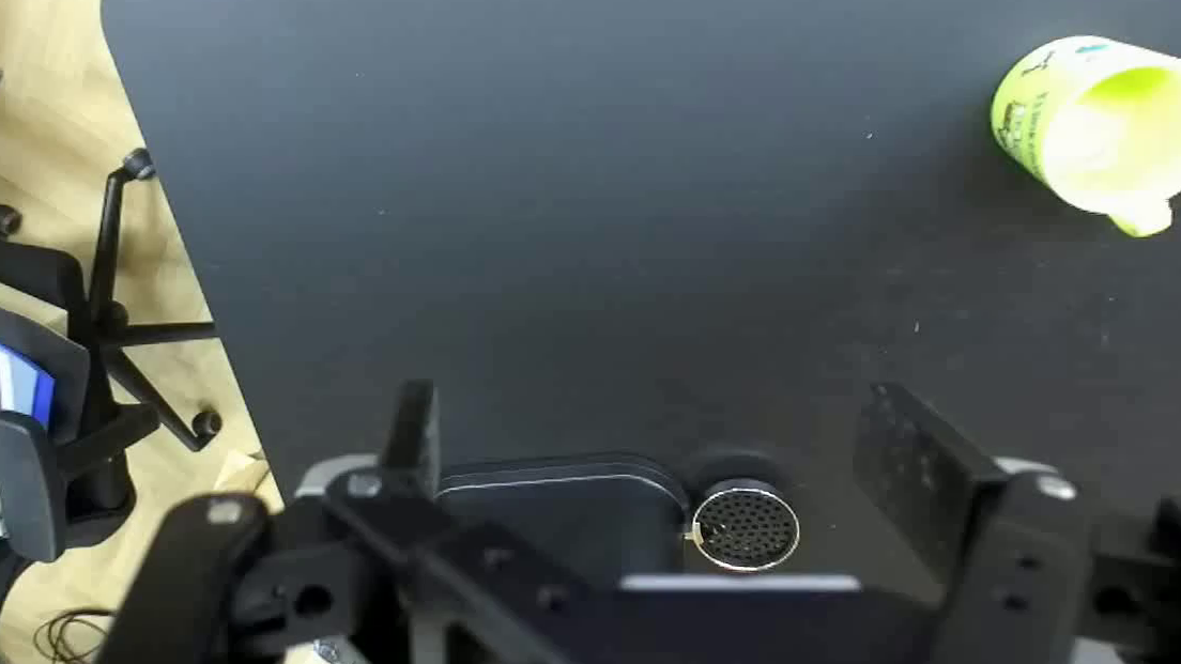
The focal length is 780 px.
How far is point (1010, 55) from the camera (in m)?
0.513
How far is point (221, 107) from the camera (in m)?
0.644
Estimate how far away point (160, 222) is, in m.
1.654
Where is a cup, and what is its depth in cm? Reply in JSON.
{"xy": [1037, 116], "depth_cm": 46.5}
